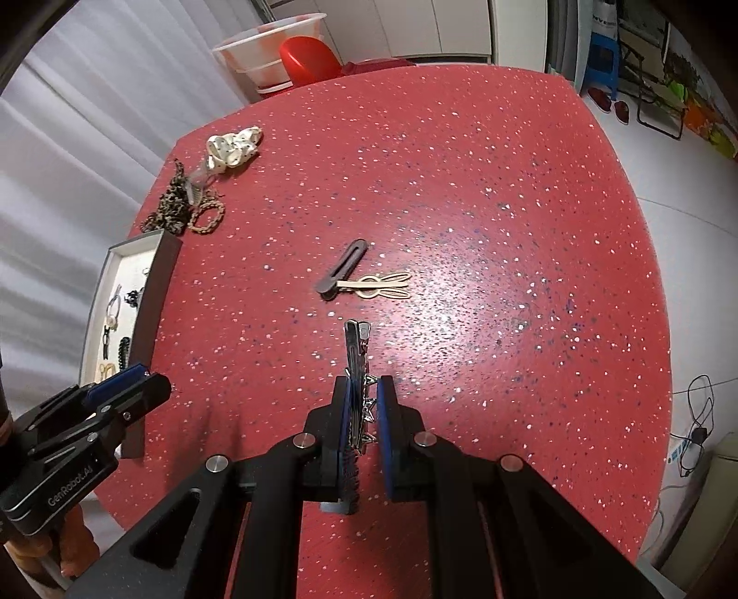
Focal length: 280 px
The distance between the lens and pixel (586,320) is 6.4 inches.
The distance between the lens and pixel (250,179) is 11.9 inches.
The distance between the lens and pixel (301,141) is 11.8 inches.
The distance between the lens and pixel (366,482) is 7.0 inches.
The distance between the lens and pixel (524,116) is 8.9 inches.
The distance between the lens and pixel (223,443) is 8.5 inches.
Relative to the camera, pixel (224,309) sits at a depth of 10.0 inches.
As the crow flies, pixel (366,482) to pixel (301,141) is 14.3 inches.
